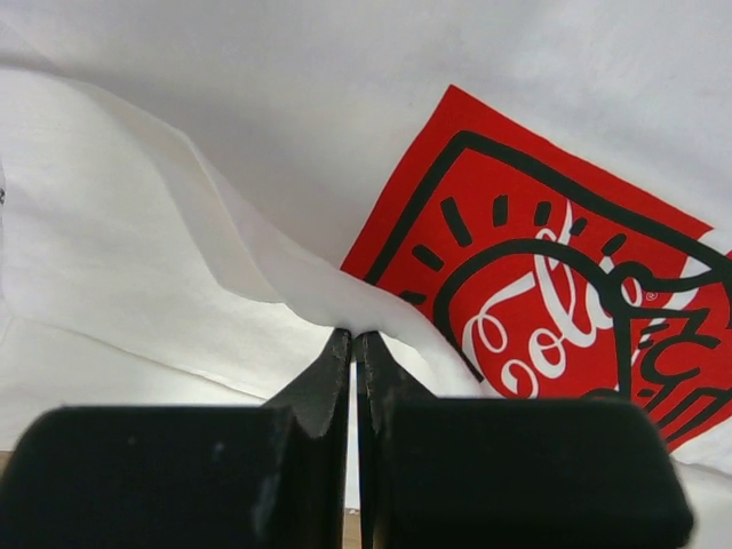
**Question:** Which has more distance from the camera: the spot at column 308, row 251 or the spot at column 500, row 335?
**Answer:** I think the spot at column 500, row 335.

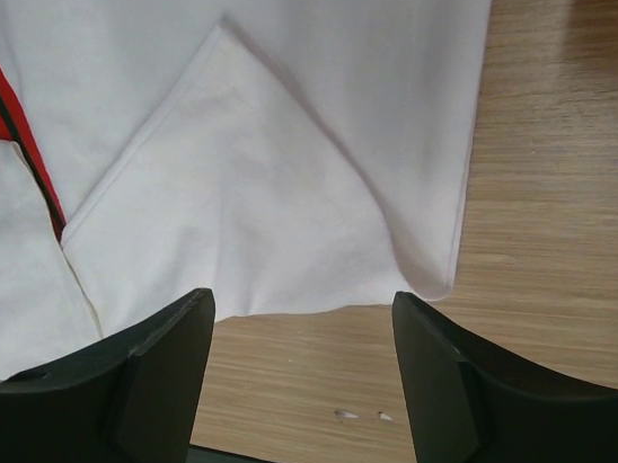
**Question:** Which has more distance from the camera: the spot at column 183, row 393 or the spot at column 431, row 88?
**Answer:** I think the spot at column 431, row 88.

